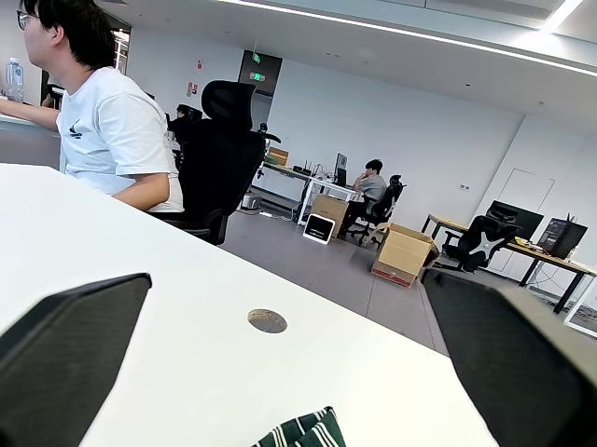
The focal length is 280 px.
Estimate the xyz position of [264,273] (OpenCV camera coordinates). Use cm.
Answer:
(-5.4, 5.2, 47.3)

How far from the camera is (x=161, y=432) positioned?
0.20 meters

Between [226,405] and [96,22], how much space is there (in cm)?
109.4

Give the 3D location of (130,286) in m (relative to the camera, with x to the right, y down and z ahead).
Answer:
(-0.048, 0.013, 0.082)

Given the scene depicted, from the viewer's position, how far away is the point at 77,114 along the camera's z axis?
84.2cm

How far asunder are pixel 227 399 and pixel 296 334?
4.84 inches

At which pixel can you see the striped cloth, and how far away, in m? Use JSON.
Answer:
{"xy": [304, 430], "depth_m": 0.212}

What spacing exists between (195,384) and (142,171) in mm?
779

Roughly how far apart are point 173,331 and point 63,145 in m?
0.95

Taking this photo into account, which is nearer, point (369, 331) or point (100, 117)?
point (369, 331)

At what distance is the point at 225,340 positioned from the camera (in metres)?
0.30

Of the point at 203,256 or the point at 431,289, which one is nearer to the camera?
the point at 431,289

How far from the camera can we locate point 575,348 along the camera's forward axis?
0.166 ft

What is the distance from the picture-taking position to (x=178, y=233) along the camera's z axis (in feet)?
1.76

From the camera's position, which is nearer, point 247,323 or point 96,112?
point 247,323

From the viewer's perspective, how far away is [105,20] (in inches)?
32.74

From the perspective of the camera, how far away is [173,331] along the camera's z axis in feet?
0.97

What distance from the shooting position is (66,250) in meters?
0.38
